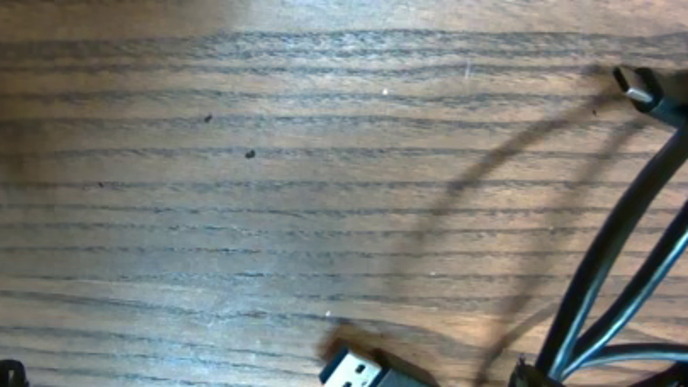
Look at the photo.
**Estimate the distance from the camera to pixel (x=350, y=104). I need it in inches. Return JSON.**
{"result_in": 4.9}

**Given pixel (x=230, y=353) and pixel (x=231, y=134), return the one closer to the camera. Return JSON.**
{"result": "pixel (x=231, y=134)"}

**Is pixel (x=394, y=189) in front of pixel (x=422, y=338), as seen from the camera? Return JSON.**
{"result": true}

**Estimate the camera's range to pixel (x=121, y=301). I need it in inches. Return JSON.**
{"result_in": 5.0}

**How far are pixel (x=230, y=353) and pixel (x=422, y=338) from each other in inches? Return JSON.**
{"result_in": 2.1}

